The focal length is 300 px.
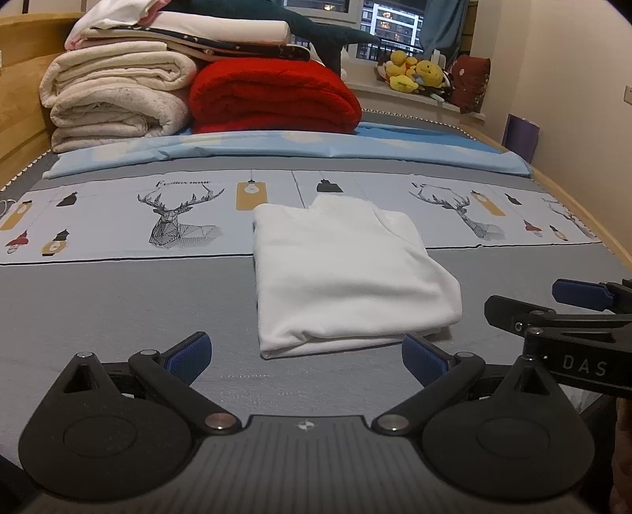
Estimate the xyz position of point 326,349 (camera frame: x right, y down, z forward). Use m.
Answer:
(0.018, 0.094, 0.311)

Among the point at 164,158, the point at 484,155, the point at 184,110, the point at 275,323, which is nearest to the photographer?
the point at 275,323

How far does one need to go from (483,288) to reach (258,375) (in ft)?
1.208

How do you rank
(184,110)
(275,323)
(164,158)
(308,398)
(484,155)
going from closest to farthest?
(308,398), (275,323), (164,158), (184,110), (484,155)

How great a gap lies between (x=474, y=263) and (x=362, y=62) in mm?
2091

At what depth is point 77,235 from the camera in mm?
419

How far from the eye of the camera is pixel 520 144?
3.891ft

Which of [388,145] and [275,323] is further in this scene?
[388,145]

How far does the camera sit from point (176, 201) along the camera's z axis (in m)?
0.532

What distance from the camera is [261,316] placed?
0.315 meters

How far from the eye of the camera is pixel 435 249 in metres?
0.485

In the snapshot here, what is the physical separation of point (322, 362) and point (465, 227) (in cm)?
44.5

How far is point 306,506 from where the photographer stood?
0.120ft

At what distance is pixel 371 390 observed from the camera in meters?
0.281

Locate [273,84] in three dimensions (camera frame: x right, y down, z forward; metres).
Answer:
(-0.112, -0.550, 0.774)

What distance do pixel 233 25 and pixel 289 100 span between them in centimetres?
35.8

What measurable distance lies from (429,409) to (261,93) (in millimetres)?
936

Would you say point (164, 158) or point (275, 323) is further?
point (164, 158)

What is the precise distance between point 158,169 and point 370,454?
0.765 meters

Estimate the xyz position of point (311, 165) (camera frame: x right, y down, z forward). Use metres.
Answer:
(0.004, -0.250, 0.720)

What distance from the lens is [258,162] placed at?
70.8 centimetres

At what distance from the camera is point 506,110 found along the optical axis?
120.4 centimetres
